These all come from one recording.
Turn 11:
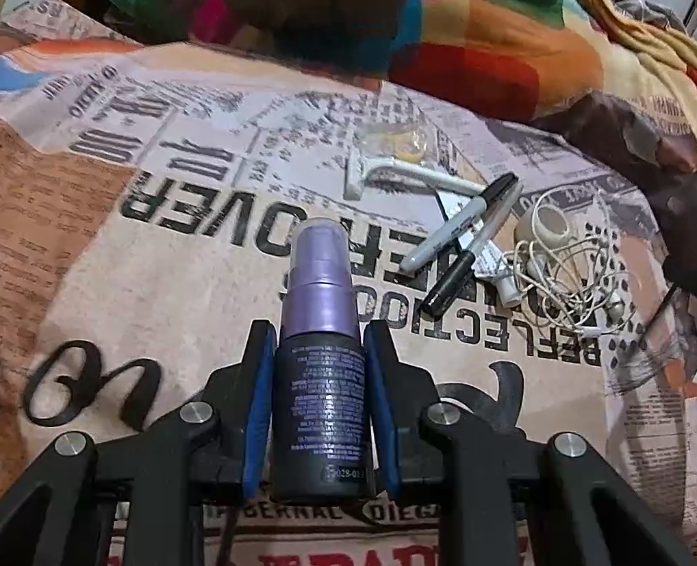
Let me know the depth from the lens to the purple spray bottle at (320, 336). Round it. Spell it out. Eleven centimetres
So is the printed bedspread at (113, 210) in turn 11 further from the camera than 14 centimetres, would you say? Yes
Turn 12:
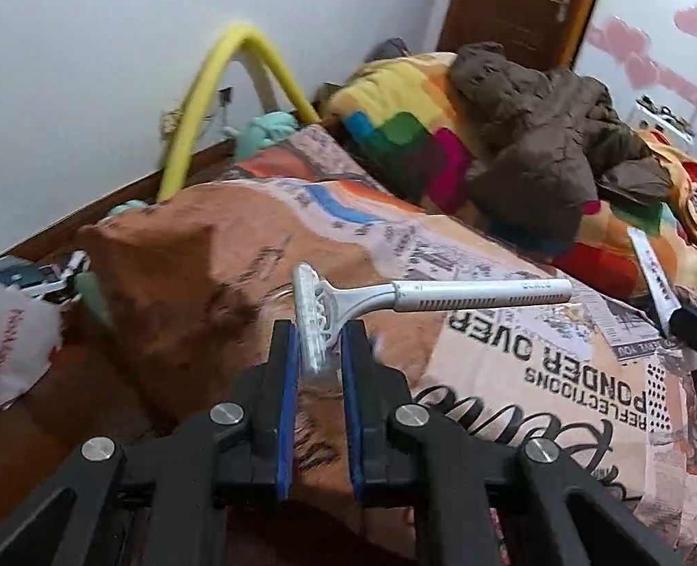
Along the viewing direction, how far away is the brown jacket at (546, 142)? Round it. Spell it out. Sixty centimetres
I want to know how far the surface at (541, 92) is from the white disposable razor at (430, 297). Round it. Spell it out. Seventy-five centimetres
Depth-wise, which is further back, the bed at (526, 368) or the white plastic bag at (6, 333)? The white plastic bag
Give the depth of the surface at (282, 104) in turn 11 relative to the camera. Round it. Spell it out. Thirty-two centimetres
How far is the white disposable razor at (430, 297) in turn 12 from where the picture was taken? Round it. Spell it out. Fourteen centimetres
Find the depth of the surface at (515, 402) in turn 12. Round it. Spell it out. Forty-four centimetres
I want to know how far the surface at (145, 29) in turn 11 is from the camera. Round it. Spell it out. Forty-eight centimetres
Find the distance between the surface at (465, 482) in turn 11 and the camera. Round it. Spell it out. Six centimetres
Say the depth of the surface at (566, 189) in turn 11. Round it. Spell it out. Thirty-three centimetres
